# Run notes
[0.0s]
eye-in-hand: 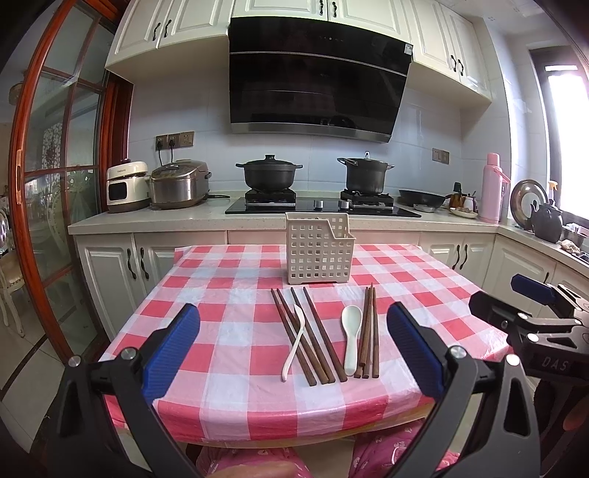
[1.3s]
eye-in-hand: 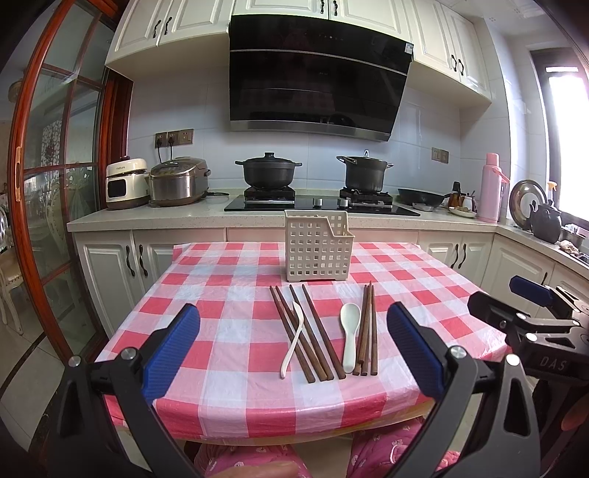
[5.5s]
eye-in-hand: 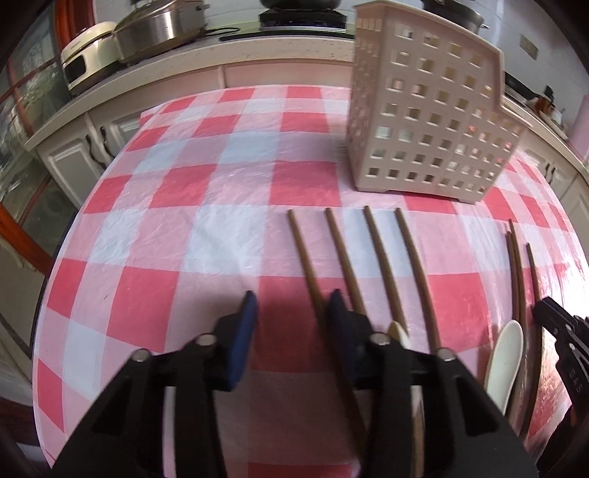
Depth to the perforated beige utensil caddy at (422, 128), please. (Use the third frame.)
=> roughly 4.8 in
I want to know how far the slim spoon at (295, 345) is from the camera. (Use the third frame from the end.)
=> roughly 12.0 in
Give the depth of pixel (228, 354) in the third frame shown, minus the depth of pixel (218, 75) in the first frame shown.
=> -38.0 in
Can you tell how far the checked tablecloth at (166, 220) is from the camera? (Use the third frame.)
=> roughly 6.6 in
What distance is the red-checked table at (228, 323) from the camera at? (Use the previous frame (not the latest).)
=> roughly 13.9 in
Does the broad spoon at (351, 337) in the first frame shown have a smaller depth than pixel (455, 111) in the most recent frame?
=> no
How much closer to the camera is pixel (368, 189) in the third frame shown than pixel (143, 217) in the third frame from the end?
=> 22.2 in
